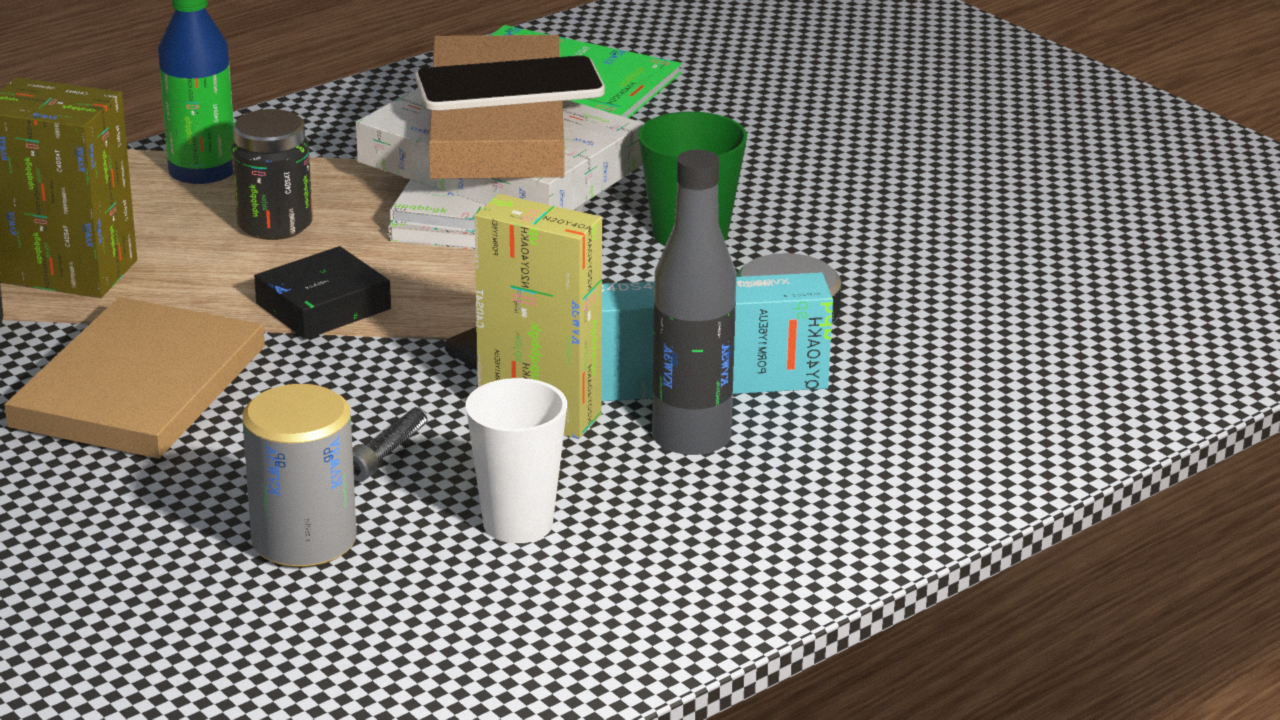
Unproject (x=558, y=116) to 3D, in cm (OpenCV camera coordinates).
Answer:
(-6.8, -20.5, 229.9)

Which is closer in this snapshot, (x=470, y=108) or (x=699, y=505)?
(x=699, y=505)

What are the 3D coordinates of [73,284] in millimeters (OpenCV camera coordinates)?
(-462, -62, 2231)

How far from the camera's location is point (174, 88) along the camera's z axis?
2.368 metres

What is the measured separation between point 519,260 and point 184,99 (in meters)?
0.501

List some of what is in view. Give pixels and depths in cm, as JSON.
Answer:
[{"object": "bottle", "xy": [694, 318], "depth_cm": 198.2}]

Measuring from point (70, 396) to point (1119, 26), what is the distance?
2.839 m

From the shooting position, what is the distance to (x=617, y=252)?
2315mm

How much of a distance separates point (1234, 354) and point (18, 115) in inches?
38.74

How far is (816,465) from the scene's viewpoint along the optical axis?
2.031 m

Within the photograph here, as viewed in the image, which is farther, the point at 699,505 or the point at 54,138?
the point at 54,138

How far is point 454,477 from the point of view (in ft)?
6.600

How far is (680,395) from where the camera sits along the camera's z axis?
2017 mm

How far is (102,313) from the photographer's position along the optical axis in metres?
2.167

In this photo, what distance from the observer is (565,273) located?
6.533 feet

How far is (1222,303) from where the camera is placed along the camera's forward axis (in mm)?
2251

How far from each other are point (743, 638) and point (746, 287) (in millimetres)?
352

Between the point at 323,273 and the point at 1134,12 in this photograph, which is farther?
the point at 1134,12
